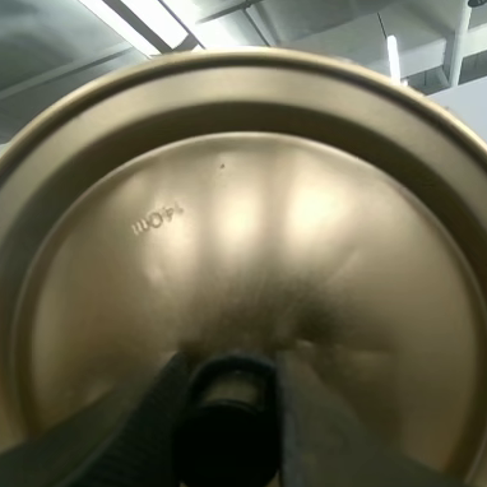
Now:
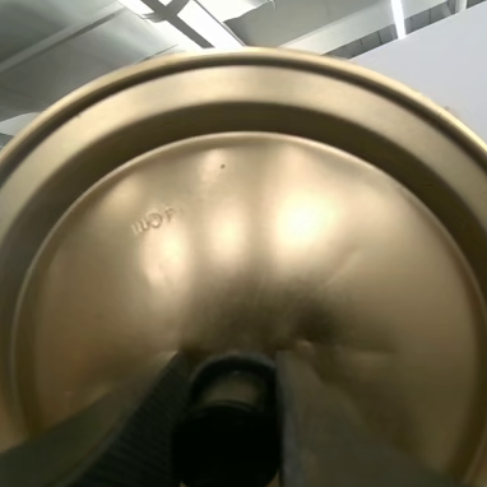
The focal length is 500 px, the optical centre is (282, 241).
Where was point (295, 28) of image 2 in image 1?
hidden
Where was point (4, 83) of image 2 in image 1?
[6, 108]
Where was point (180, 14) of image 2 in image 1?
hidden
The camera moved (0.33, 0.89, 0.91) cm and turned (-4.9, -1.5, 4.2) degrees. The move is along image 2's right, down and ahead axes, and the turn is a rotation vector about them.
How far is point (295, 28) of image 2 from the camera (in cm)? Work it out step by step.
In image 1: hidden, so can't triangulate
Estimated depth ≈ 373.6 cm
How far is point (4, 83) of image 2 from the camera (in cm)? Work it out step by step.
In image 1: (6, 108)
Lens distortion: small
Corrected for the turn = (6, 108) rotated by (4.9, 1.5, -4.2) degrees = (6, 84)
Shift in x = 6 - 4 = 2 px, too small to triangulate
Estimated depth ≈ 334.9 cm
